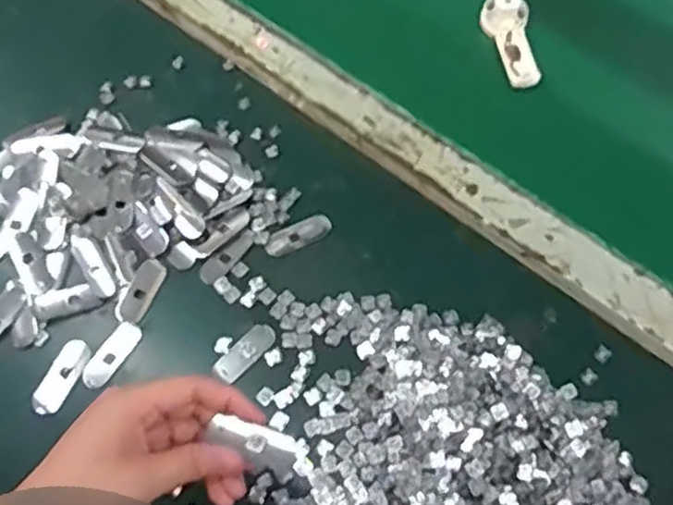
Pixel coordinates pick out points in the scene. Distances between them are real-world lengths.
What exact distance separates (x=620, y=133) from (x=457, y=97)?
0.179m

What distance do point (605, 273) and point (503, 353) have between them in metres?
0.102

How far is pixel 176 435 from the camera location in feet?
1.301

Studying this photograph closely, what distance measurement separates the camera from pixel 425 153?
1.857ft

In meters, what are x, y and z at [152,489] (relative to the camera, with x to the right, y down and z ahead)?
(-0.092, 0.119, 0.364)

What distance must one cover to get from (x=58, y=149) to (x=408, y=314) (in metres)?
0.296

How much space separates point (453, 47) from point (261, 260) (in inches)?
15.44

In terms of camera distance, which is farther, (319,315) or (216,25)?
(216,25)

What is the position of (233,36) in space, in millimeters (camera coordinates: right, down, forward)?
(-88, -185, 621)

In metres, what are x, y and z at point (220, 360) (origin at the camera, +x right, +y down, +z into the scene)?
(-0.079, 0.073, 0.493)

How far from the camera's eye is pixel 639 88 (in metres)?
0.729

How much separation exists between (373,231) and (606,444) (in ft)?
0.714

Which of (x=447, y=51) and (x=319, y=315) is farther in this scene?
(x=447, y=51)

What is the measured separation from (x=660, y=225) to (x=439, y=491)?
0.405m

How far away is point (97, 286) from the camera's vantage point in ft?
1.695

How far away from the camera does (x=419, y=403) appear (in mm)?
475

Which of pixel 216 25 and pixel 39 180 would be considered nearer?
pixel 39 180

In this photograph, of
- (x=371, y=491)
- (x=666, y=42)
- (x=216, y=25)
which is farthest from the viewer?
(x=666, y=42)

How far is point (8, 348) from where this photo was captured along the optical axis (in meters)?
0.497

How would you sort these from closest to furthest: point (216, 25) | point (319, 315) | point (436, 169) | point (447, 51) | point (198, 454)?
point (198, 454) → point (319, 315) → point (436, 169) → point (216, 25) → point (447, 51)

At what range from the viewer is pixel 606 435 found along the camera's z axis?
1.528 feet

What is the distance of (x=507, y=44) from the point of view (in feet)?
2.040

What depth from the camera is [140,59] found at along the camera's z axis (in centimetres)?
60.5
